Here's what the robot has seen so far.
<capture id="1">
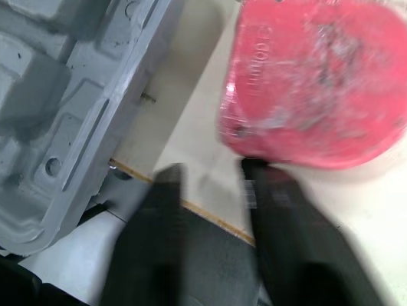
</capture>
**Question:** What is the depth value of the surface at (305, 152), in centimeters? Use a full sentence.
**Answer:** The surface at (305, 152) sits 9 cm from the camera.

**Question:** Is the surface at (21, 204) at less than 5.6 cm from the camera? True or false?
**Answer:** False.

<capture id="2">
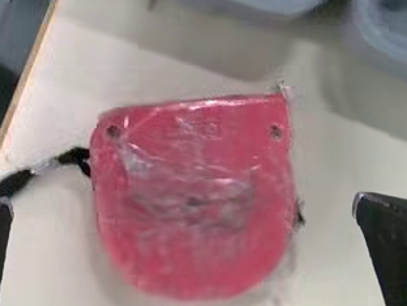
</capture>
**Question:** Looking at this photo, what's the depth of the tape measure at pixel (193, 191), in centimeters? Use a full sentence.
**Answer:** From where the picture was taken, the tape measure at pixel (193, 191) is about 14 cm away.

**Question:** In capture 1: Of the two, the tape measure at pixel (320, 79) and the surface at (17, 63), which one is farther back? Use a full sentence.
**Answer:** Between the tape measure at pixel (320, 79) and the surface at (17, 63), the object deeper in the scene is the surface at (17, 63).

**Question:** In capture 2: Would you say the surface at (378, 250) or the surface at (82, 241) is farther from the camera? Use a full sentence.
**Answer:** As for the surface at (378, 250) and the surface at (82, 241), the farther away is the surface at (82, 241).

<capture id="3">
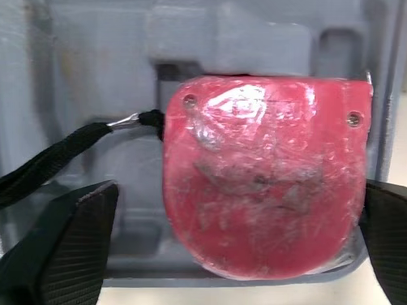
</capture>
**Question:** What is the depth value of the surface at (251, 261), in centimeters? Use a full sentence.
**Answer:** The depth of the surface at (251, 261) is 9 cm.

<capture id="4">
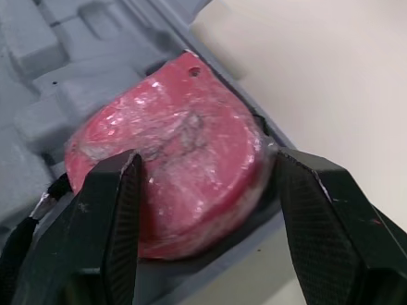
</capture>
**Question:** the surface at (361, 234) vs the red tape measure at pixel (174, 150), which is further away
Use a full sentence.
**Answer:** Comparing the surface at (361, 234) with the red tape measure at pixel (174, 150), the object at greater depth is the red tape measure at pixel (174, 150).

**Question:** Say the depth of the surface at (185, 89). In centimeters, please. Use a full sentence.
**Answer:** The camera is separated from the surface at (185, 89) by 12 cm.

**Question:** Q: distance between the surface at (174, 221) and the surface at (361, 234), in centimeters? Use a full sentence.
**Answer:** The surface at (361, 234) lies at a distance from the surface at (174, 221) of about 5 cm.

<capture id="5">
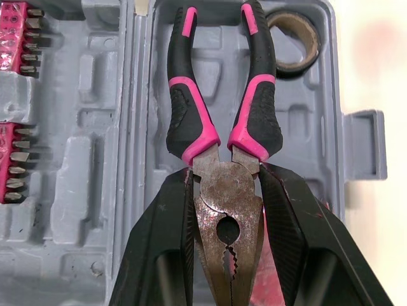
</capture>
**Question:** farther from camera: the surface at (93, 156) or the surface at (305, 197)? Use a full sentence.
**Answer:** Seen from the camera, of the surface at (93, 156) and the surface at (305, 197) the further one is the surface at (93, 156).

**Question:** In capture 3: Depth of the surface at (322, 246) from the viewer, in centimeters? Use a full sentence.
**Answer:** The depth of the surface at (322, 246) is 8 cm.

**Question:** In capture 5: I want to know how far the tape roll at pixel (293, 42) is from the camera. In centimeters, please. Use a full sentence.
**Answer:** The tape roll at pixel (293, 42) sits 17 cm from the camera.

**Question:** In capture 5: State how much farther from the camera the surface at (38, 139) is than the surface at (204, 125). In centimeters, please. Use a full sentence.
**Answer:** From the viewpoint, the surface at (38, 139) is farther than the surface at (204, 125) by approximately 5 cm.

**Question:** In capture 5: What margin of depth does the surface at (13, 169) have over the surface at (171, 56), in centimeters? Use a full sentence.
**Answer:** From the camera, the surface at (13, 169) is more distant than the surface at (171, 56) by 2 cm.

